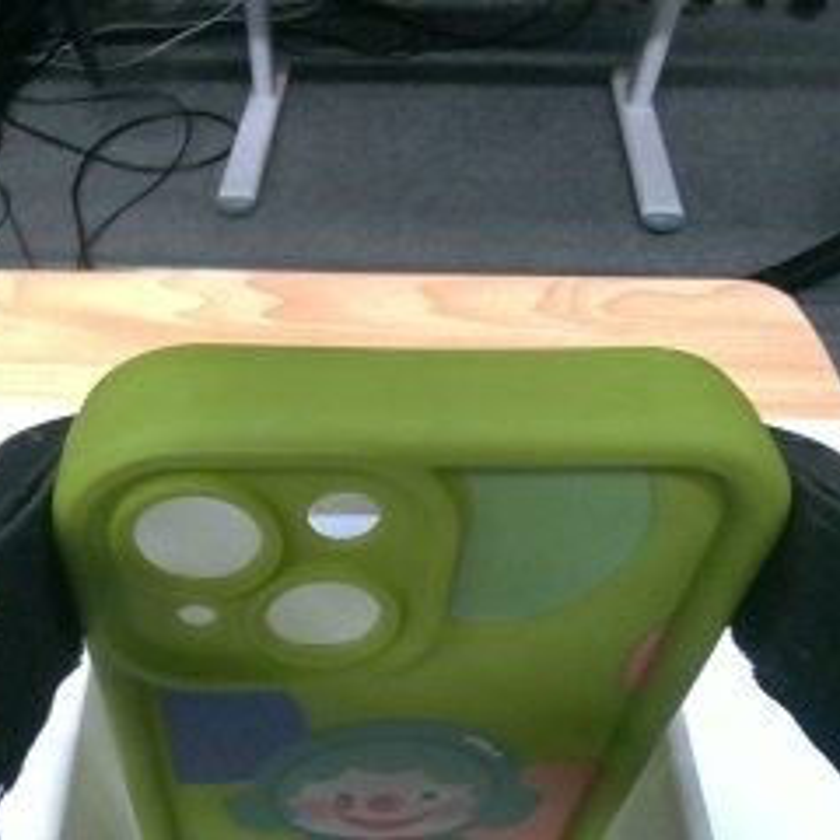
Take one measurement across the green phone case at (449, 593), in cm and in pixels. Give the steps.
True size ≈ 7.0 cm
Edge pixels: (75, 593), (740, 593)
Size in the image = 740 - 75 = 665 px
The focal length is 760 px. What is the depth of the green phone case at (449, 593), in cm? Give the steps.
Depth = focal length * true size / size in the image = 760 * 7.0 / 665 = 8.0 cm
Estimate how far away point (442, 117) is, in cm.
159.1
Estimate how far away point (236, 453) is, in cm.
6.8
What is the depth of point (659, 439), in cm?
7.0
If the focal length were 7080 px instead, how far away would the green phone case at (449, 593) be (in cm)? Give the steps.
Depth = focal length * true size / size in the image = 7080 * 7.0 / 665 = 74.5 cm
